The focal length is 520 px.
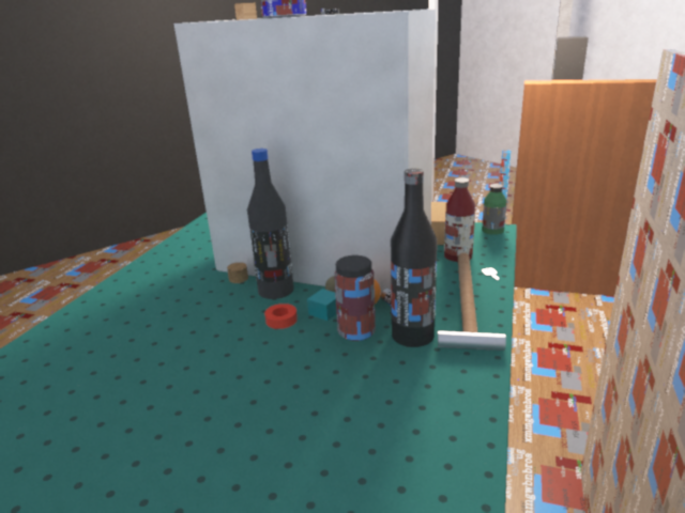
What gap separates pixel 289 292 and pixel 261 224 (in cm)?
16.4

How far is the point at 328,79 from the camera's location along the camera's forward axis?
92.4 cm

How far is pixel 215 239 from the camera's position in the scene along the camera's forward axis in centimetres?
117.6

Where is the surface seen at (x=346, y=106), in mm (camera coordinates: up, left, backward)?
(268, -7, -932)

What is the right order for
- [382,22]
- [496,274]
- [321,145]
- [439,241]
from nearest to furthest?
[382,22] < [321,145] < [496,274] < [439,241]

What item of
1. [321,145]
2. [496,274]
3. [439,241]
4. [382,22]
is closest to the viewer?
[382,22]

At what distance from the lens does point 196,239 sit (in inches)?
54.61

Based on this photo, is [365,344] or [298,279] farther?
[298,279]

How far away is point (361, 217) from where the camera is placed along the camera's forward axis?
101.4 centimetres

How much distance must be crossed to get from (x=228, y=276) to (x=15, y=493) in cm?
58.1

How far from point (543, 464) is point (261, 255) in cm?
123.4

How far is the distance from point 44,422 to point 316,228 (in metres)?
0.572

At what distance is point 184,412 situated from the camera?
2.559 ft

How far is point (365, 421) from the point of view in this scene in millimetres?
742

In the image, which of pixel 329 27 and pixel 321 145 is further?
pixel 321 145

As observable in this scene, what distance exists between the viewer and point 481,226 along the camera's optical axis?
4.504 ft

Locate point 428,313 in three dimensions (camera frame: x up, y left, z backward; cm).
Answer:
(-9.6, -14.5, -87.8)

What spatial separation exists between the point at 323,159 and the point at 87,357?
0.555 m

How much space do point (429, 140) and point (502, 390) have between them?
530 mm

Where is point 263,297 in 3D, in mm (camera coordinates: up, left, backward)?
(-85, 163, -1082)

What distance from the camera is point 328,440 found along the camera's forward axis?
71.3 cm

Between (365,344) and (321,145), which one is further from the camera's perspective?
(321,145)

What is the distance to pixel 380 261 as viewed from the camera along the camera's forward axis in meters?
1.039
